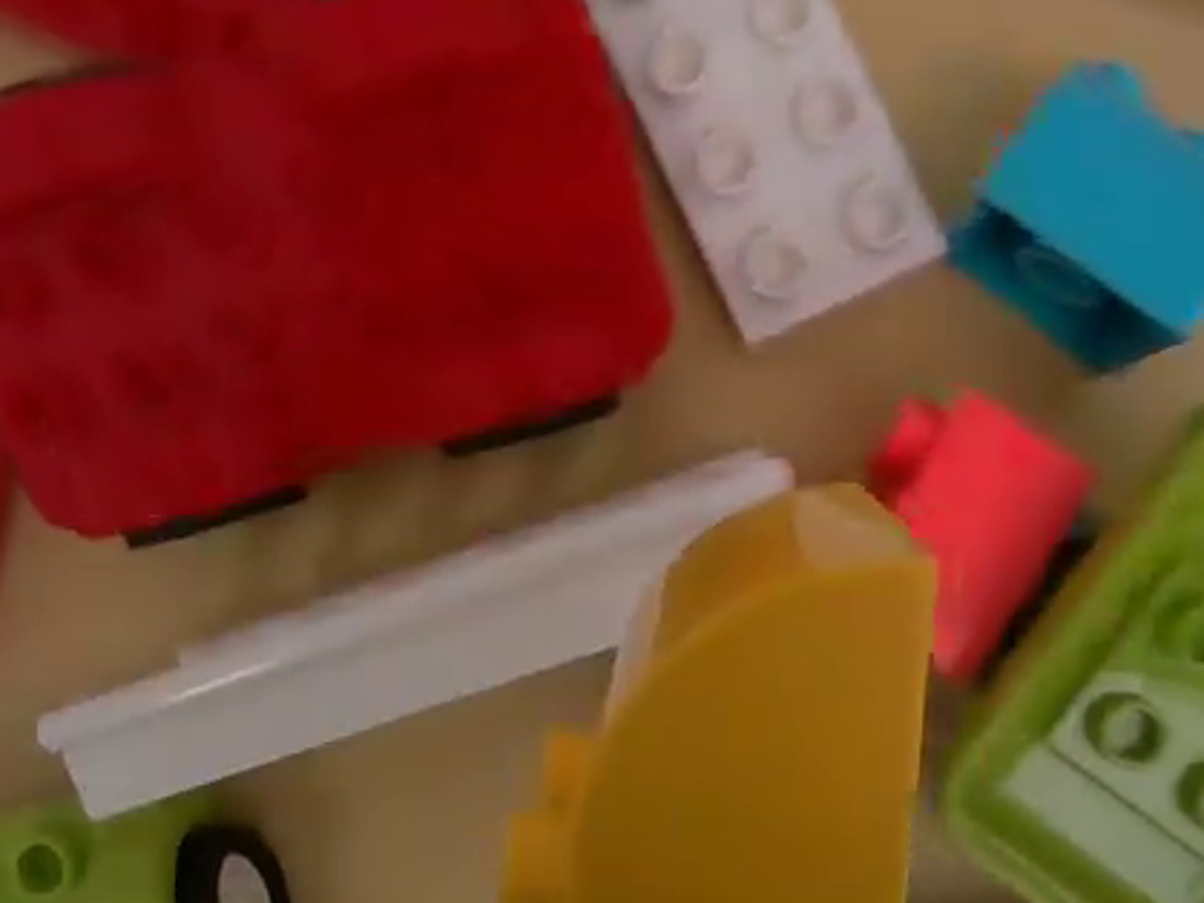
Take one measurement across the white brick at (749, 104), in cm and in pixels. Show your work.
Physical size ≈ 3.3 cm
Opposite edges: (653, 150), (859, 52)
Size in pixels = sqrt((859 - 653)^2 + (150 - 52)^2) = 228 px
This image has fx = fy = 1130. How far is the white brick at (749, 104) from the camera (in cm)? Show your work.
Depth = focal length * physical size / size in pixels = 1130 * 3.3 / 228 = 16.4 cm
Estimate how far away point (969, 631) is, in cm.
14.7
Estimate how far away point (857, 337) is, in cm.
17.3
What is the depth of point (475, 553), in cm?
15.5
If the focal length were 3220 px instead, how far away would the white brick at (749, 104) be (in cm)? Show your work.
Depth = focal length * physical size / size in pixels = 3220 * 3.3 / 228 = 46.6 cm
